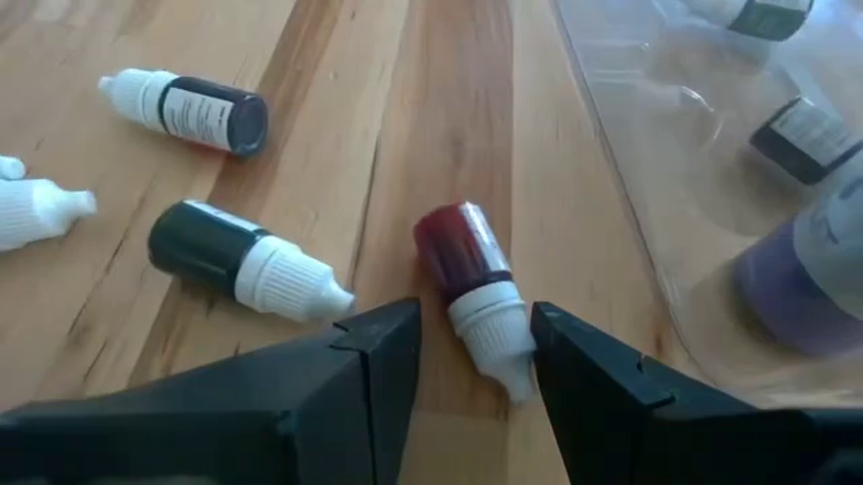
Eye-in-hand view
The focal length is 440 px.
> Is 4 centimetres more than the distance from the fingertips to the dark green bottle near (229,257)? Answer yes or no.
no
